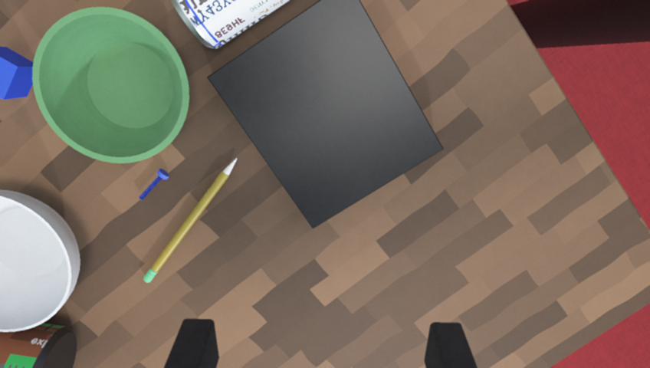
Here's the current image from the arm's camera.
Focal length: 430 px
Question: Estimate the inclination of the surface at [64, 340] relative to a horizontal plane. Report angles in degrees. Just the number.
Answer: 90

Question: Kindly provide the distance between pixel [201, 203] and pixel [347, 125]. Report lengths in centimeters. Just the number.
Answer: 14

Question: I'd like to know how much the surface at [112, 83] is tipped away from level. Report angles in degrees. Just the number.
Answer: 0

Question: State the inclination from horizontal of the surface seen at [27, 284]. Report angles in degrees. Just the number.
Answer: 38

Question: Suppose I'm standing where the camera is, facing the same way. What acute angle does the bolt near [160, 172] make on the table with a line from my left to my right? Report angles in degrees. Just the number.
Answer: 45

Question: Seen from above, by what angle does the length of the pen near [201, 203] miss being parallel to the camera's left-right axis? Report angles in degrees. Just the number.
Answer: 52

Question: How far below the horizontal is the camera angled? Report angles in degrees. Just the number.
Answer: 74

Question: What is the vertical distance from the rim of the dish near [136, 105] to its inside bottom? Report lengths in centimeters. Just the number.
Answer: 3

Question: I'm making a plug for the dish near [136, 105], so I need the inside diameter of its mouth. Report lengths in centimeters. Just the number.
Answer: 10

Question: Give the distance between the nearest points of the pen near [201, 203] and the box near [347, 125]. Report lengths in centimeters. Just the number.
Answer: 2

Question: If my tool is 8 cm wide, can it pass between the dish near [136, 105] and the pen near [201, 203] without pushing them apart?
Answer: No.

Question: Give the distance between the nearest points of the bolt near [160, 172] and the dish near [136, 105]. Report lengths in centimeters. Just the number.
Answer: 3

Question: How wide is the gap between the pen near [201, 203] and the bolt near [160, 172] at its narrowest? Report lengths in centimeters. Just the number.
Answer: 3

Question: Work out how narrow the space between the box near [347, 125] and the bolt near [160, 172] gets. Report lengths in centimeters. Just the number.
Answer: 8

